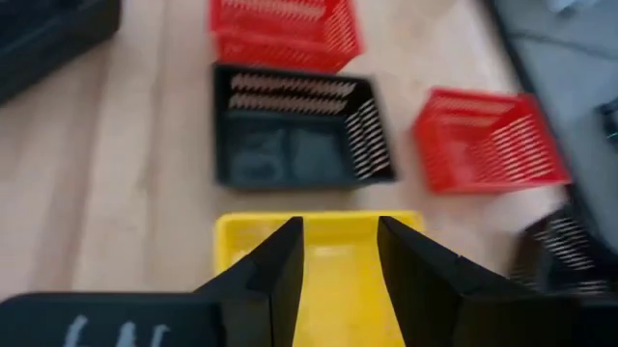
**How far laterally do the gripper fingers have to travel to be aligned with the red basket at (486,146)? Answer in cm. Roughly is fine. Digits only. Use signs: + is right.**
21

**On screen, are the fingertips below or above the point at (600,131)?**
below

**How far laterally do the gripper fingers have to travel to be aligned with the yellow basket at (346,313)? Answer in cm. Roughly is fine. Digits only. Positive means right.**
2

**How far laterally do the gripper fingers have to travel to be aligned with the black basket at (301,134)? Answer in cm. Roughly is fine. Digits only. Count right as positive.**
-2

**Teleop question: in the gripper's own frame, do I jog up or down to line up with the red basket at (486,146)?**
down

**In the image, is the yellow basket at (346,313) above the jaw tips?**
nope

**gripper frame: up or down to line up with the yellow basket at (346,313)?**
down

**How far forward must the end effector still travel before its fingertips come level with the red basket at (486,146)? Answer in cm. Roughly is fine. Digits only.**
29

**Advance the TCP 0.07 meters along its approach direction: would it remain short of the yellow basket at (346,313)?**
yep

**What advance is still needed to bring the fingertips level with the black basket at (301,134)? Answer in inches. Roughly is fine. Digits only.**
8

